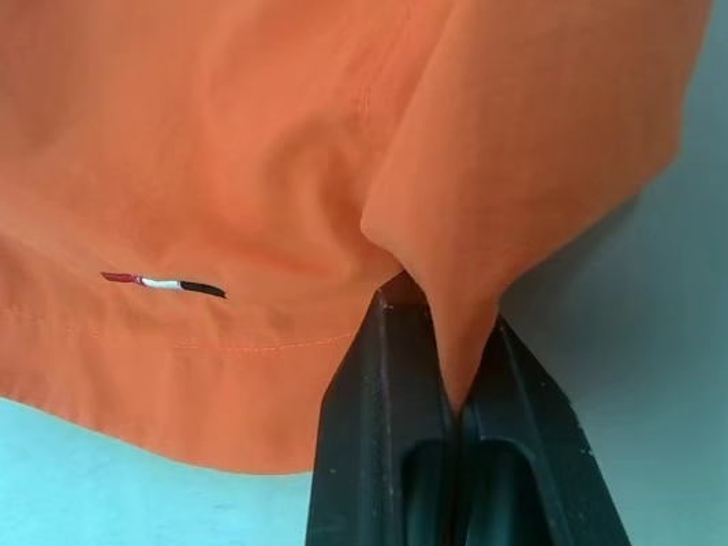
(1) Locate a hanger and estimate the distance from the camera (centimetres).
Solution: I can't spot any hanger.
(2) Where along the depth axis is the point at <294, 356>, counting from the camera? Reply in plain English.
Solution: That's 10.8cm.
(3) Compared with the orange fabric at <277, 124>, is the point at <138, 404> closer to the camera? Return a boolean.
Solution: false
